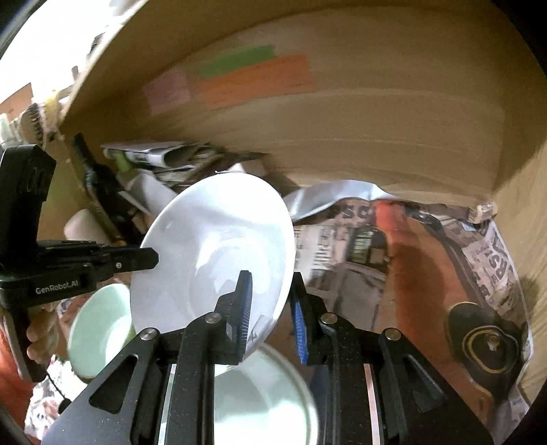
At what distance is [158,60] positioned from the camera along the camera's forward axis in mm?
240

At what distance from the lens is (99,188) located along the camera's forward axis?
287 millimetres

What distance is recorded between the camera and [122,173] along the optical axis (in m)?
0.337

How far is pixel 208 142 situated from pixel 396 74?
1.215 ft

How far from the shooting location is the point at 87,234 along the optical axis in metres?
0.314

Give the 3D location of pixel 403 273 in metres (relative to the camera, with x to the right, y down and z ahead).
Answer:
(0.174, 0.060, 0.224)

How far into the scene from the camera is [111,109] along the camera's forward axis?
361mm

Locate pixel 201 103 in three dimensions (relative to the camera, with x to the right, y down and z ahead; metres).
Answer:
(-0.130, -0.242, 0.348)

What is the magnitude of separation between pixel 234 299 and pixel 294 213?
265 mm

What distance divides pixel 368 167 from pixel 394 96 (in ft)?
0.414

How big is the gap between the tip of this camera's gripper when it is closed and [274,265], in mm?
19

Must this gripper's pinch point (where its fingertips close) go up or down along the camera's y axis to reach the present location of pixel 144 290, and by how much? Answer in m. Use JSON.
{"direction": "down", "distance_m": 0.020}

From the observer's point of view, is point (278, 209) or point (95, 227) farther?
point (95, 227)

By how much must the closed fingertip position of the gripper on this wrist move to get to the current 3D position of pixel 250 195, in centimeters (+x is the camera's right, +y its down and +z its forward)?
(-1.3, -5.9, 2.2)

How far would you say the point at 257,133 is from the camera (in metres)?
0.353

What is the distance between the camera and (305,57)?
0.750ft

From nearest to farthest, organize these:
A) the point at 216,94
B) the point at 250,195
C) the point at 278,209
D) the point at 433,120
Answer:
1. the point at 278,209
2. the point at 250,195
3. the point at 433,120
4. the point at 216,94

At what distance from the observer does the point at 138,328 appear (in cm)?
13.3

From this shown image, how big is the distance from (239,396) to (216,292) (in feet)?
0.385

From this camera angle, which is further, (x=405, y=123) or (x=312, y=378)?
(x=405, y=123)

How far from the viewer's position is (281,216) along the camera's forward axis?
0.119 metres

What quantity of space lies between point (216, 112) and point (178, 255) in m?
0.303

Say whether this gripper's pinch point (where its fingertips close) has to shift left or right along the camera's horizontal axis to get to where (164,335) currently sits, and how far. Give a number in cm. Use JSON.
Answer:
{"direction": "left", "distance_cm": 4.3}

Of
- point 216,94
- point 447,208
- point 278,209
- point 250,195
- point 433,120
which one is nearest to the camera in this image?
point 278,209

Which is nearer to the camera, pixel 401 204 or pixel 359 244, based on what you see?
pixel 359 244

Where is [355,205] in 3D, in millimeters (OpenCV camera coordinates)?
(155, -37, 351)

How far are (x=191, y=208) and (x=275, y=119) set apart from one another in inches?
9.16
